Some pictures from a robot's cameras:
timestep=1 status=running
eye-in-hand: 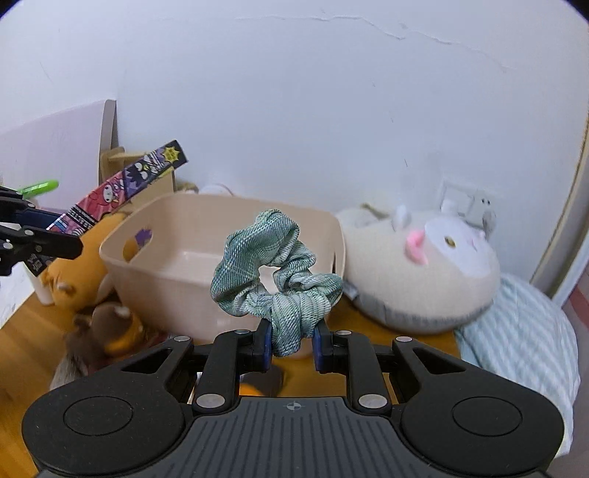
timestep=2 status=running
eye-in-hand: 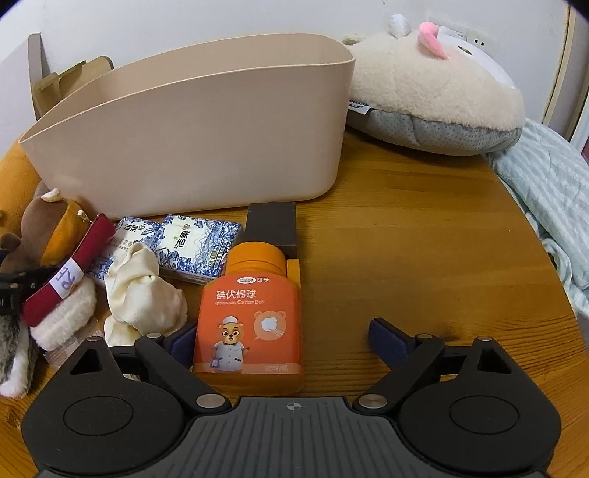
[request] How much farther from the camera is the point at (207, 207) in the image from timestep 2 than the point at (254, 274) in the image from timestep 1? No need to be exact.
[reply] 3 inches
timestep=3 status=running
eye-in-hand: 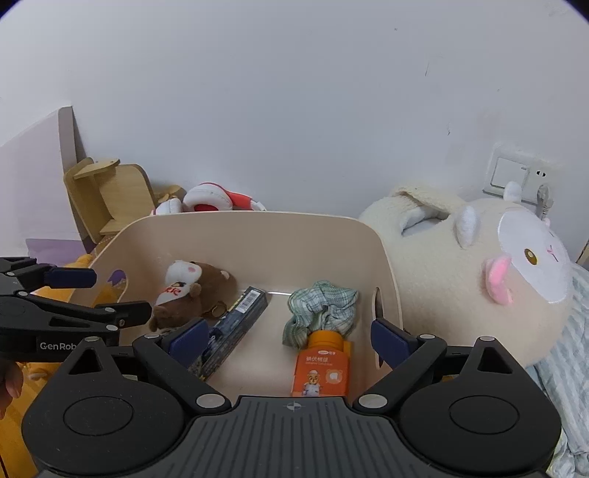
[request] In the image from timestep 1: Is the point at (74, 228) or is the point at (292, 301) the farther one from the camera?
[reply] the point at (74, 228)
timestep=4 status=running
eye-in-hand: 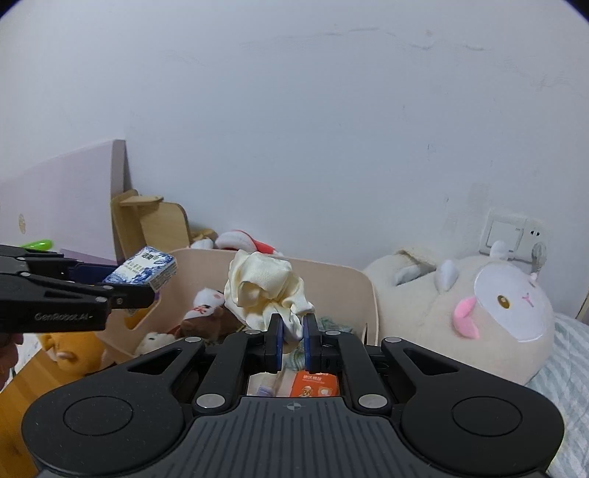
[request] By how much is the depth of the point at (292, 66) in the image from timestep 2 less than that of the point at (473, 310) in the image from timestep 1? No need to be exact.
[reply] 7 inches
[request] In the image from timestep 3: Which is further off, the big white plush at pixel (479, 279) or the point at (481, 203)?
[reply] the point at (481, 203)
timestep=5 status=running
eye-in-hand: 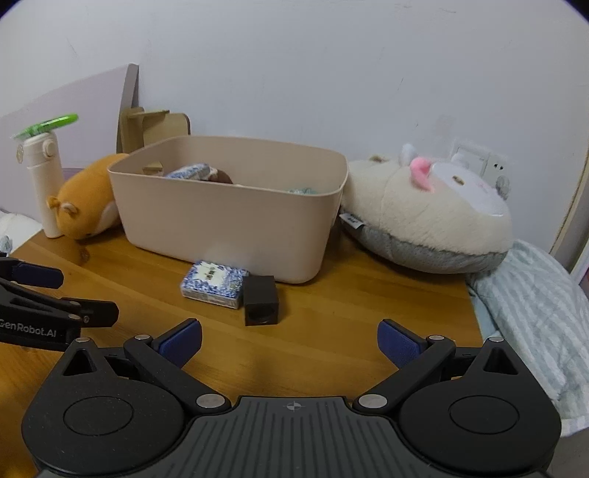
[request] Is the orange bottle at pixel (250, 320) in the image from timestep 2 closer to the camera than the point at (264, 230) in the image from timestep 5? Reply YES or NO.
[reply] YES
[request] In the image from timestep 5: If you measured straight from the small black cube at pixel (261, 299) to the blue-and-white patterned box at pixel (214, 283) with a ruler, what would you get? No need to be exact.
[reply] approx. 2 inches
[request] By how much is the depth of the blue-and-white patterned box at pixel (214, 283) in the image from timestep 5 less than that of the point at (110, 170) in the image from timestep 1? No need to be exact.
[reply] 10 inches
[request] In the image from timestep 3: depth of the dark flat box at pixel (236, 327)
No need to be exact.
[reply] approx. 12 inches
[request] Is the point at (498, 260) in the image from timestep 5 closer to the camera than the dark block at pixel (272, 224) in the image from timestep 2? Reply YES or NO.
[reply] NO
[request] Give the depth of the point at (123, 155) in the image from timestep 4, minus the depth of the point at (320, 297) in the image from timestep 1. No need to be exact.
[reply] 16 inches
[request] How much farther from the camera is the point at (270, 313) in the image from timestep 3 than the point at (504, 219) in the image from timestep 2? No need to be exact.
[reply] 4 inches
